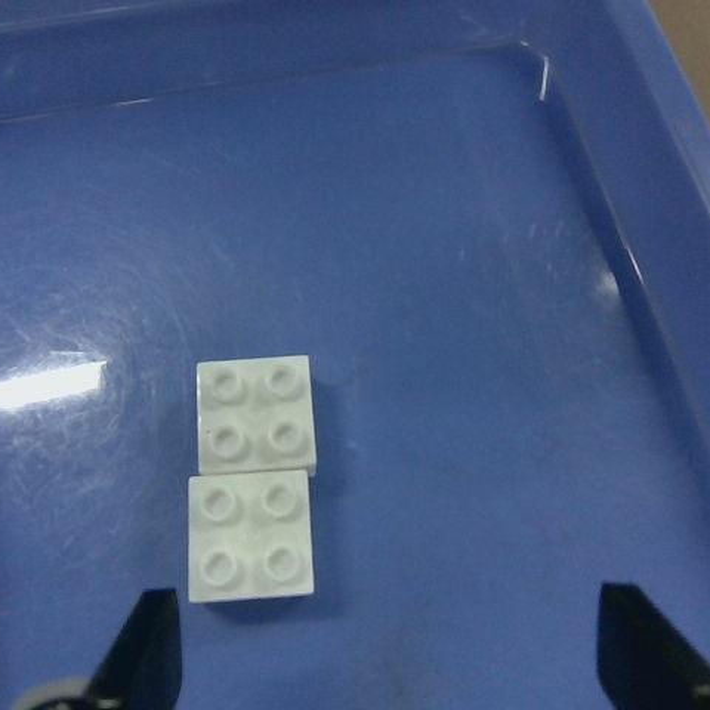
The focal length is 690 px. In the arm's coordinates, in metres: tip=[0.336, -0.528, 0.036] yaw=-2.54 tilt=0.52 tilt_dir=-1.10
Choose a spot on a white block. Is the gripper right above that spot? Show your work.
White block: pixel (250, 518)
Where the gripper would land: (369, 611)
Error right in the image ≈ -0.032 m
Error up in the image ≈ 0.022 m
Image right, in the arm's axes = (cos(yaw), sin(yaw)) = (cos(-2.54), sin(-2.54)) = (-0.824, -0.566)
Image up, in the arm's axes = (-sin(yaw), cos(yaw)) = (0.566, -0.824)
Move = error right × image right + error up × image up = -0.032 × (-0.824, -0.566) + 0.022 × (0.566, -0.824) = (0.039, 0.000) m
Target = tip + move = (0.336, -0.528) + (0.039, 0.000) = (0.375, -0.528) m
Length of the move = √(0.039² + 0.000²) = 0.039 m
Lined up (within 0.02 m)? 0.039 ≥ 0.02, so no
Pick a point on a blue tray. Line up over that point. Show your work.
Blue tray: pixel (474, 203)
Where the gripper would land: (369, 611)
Error right in the image ≈ 0.042 m
Error up in the image ≈ 0.131 m
Image right, in the arm's axes = (cos(yaw), sin(yaw)) = (cos(-2.54), sin(-2.54)) = (-0.824, -0.566)
Image up, in the arm's axes = (-sin(yaw), cos(yaw)) = (0.566, -0.824)
Move = error right × image right + error up × image up = 0.042 × (-0.824, -0.566) + 0.131 × (0.566, -0.824) = (0.040, -0.132) m
Target = tip + move = (0.336, -0.528) + (0.040, -0.132) = (0.376, -0.660) m
Length of the move = √(0.040² + (-0.132)²) = 0.138 m
Lined up before the move (within 0.02 m)? 0.138 ≥ 0.02, so no
